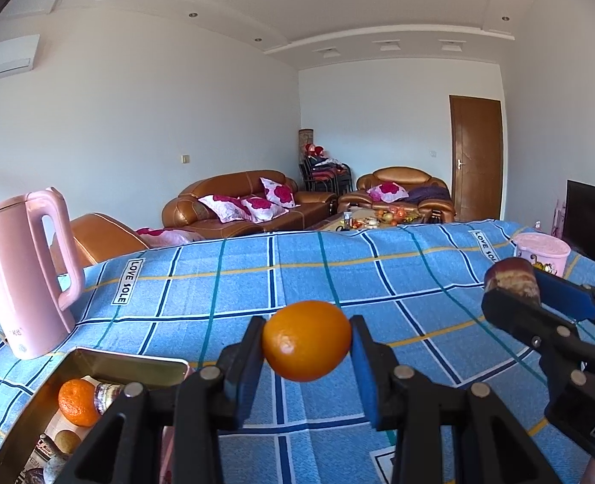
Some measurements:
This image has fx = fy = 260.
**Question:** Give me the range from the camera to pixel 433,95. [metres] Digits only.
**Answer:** 3.26

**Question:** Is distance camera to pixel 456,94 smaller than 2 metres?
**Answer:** no

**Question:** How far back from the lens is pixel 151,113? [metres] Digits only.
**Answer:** 2.08

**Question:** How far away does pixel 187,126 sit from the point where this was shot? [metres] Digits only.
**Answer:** 2.50

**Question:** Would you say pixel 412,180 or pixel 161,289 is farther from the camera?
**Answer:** pixel 412,180

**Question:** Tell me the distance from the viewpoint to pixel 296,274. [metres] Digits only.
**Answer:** 0.36

